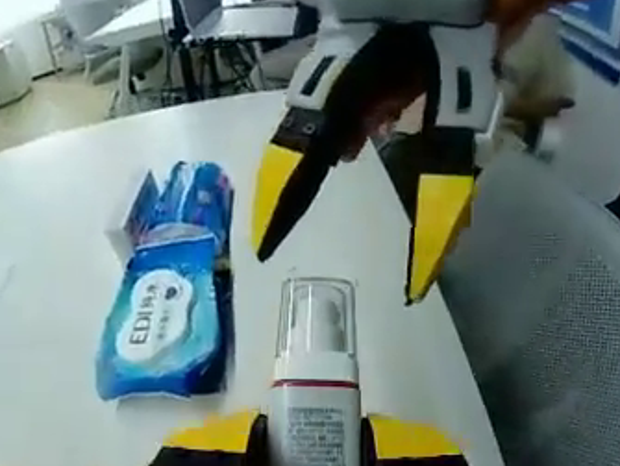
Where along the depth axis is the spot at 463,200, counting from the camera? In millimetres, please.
135
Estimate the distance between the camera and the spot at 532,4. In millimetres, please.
182
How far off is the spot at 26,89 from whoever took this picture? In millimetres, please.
3060
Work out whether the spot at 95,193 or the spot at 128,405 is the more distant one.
spot at 95,193
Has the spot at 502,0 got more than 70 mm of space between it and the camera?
yes
